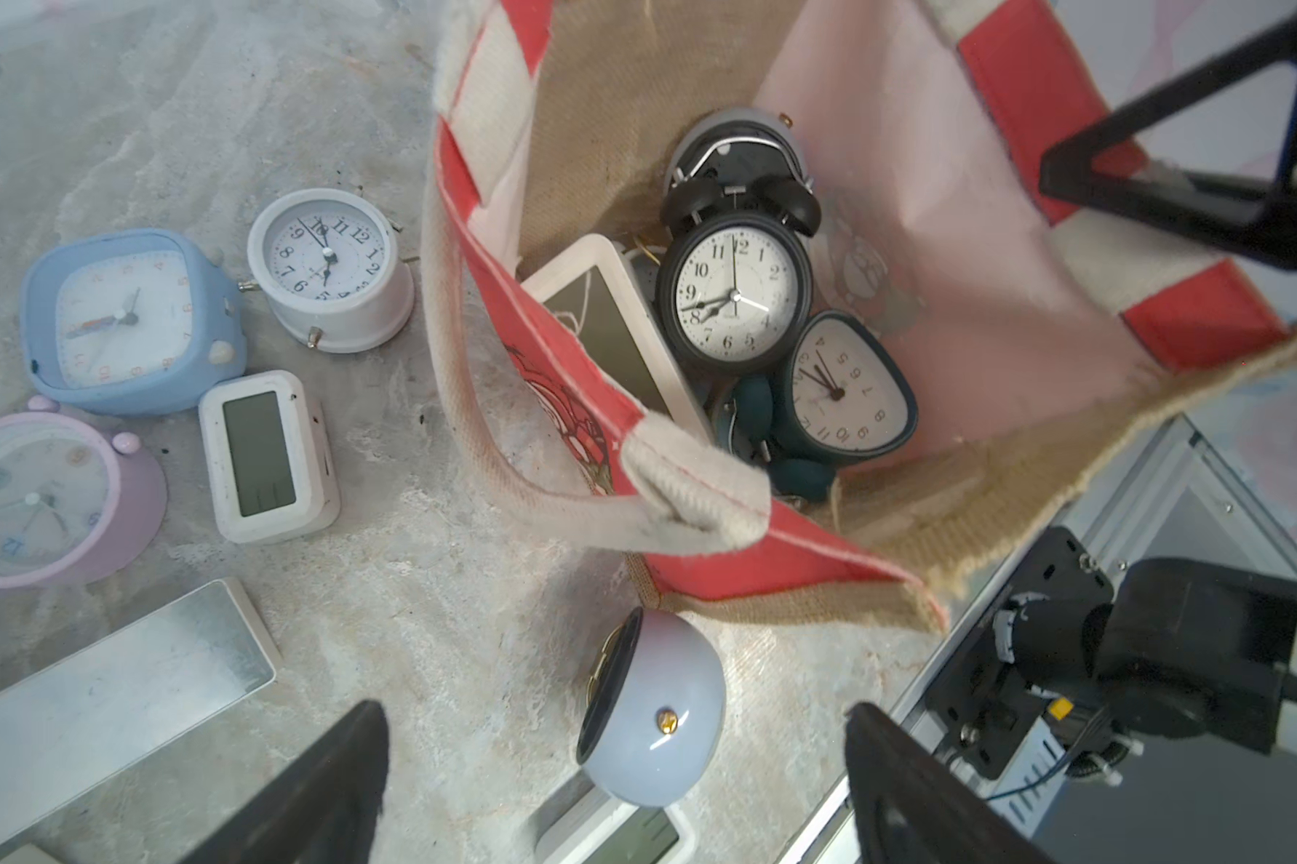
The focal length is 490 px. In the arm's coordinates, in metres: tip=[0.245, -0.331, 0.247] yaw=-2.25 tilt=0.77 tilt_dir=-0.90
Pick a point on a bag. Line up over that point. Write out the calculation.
Bag: pixel (930, 98)
Going straight down, the gripper lands at: (551, 630)
Offset right in the image ≈ 0.146 m
Offset up in the image ≈ 0.220 m
Image right, in the arm's axes = (cos(yaw), sin(yaw)) = (cos(-2.25), sin(-2.25)) = (-0.628, -0.778)
Image up, in the arm's axes = (-sin(yaw), cos(yaw)) = (0.778, -0.628)
Move = offset right * image right + offset up * image up = 0.146 * (-0.628, -0.778) + 0.220 * (0.778, -0.628) = (0.079, -0.252) m
New position = tip + move = (0.245, -0.331) + (0.079, -0.252) = (0.324, -0.583) m
Distance to move = sqrt(0.079^2 + (-0.252)^2) = 0.264 m
Lined up to begin with (within 0.02 m)? 0.264 >= 0.02, so no
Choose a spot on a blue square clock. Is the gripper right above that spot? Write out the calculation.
Blue square clock: pixel (129, 307)
Going straight down, the gripper lands at: (551, 630)
Offset right in the image ≈ -0.242 m
Offset up in the image ≈ 0.166 m
Image right, in the arm's axes = (cos(yaw), sin(yaw)) = (cos(-2.25), sin(-2.25)) = (-0.628, -0.778)
Image up, in the arm's axes = (-sin(yaw), cos(yaw)) = (0.778, -0.628)
Move = offset right * image right + offset up * image up = -0.242 * (-0.628, -0.778) + 0.166 * (0.778, -0.628) = (0.281, 0.084) m
New position = tip + move = (0.245, -0.331) + (0.281, 0.084) = (0.526, -0.247) m
Distance to move = sqrt(0.281^2 + 0.084^2) = 0.293 m
Lined up (within 0.02 m)? 0.293 >= 0.02, so no
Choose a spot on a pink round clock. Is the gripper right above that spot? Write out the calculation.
Pink round clock: pixel (52, 492)
Going straight down, the gripper lands at: (551, 630)
Offset right in the image ≈ -0.264 m
Offset up in the image ≈ 0.069 m
Image right, in the arm's axes = (cos(yaw), sin(yaw)) = (cos(-2.25), sin(-2.25)) = (-0.628, -0.778)
Image up, in the arm's axes = (-sin(yaw), cos(yaw)) = (0.778, -0.628)
Move = offset right * image right + offset up * image up = -0.264 * (-0.628, -0.778) + 0.069 * (0.778, -0.628) = (0.219, 0.162) m
New position = tip + move = (0.245, -0.331) + (0.219, 0.162) = (0.464, -0.169) m
Distance to move = sqrt(0.219^2 + 0.162^2) = 0.272 m
Lined up (within 0.02 m)? 0.272 >= 0.02, so no
